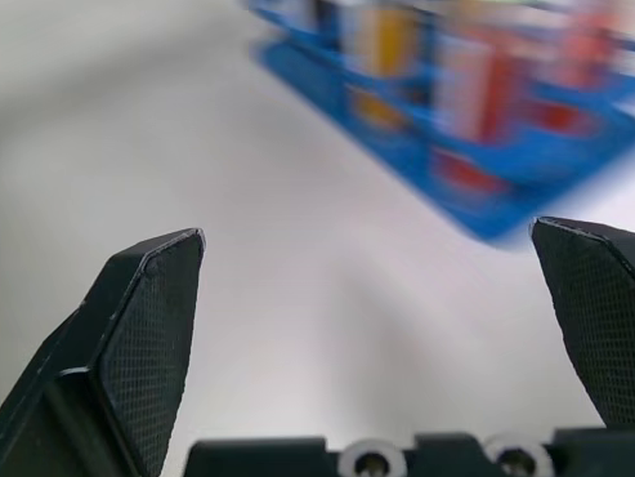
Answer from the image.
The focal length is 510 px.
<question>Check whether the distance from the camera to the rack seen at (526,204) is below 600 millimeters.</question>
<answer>Yes.</answer>
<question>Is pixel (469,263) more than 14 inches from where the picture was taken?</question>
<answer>No.</answer>
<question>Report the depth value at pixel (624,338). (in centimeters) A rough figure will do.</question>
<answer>7 centimeters.</answer>
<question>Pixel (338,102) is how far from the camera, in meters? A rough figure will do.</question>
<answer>0.32 meters.</answer>
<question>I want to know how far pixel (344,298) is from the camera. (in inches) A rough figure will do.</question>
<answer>9 inches.</answer>
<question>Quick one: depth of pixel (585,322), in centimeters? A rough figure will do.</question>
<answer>8 centimeters.</answer>
